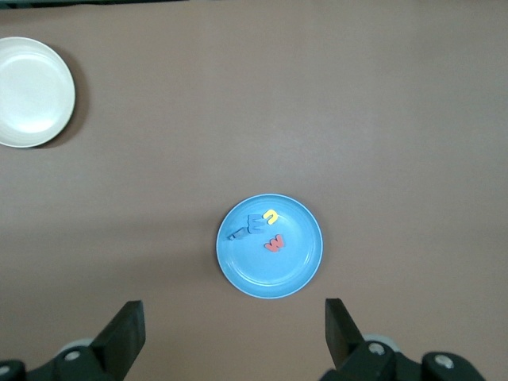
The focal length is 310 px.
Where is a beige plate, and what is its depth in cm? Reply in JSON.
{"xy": [32, 90], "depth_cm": 57.6}
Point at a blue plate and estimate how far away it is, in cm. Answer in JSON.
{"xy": [270, 278], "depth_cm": 58.9}
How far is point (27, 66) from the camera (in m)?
0.573
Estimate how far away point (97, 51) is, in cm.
57.4
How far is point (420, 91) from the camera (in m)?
0.581
